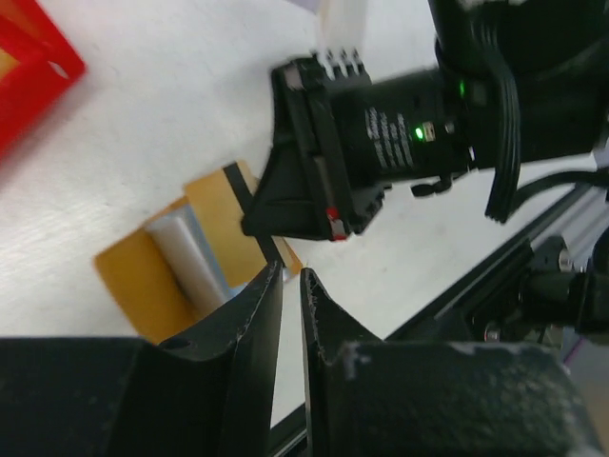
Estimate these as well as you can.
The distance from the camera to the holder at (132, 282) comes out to 253 mm.
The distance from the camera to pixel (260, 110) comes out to 313 mm.
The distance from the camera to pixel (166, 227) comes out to 264 mm.
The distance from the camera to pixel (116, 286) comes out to 249 mm.
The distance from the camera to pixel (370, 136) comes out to 183 mm.
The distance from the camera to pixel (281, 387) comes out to 302 mm.
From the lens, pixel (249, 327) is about 86 mm away.
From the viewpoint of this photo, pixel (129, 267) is 254 mm away.
